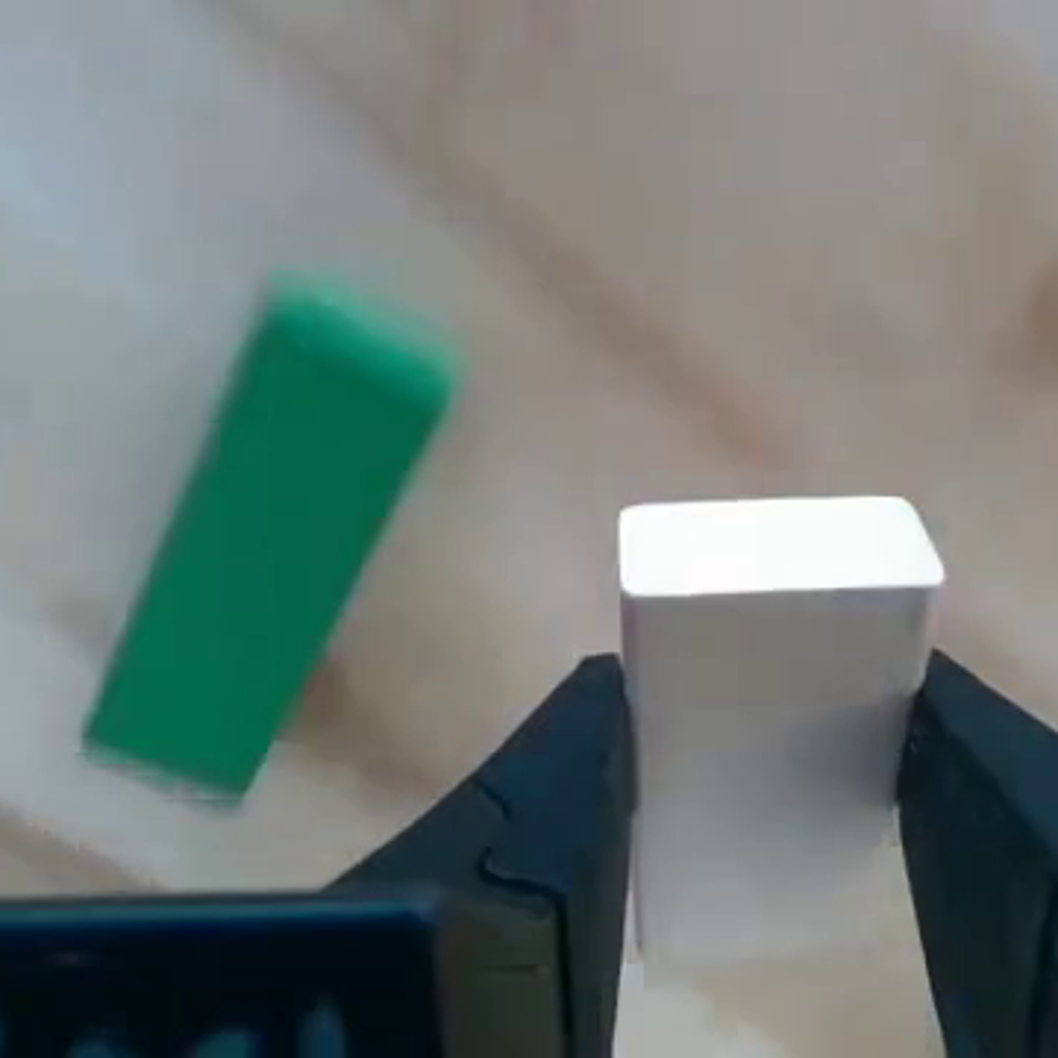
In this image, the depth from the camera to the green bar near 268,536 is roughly 126 millimeters.
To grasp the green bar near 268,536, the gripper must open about 25 millimeters.
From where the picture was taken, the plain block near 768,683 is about 91 millimeters away.
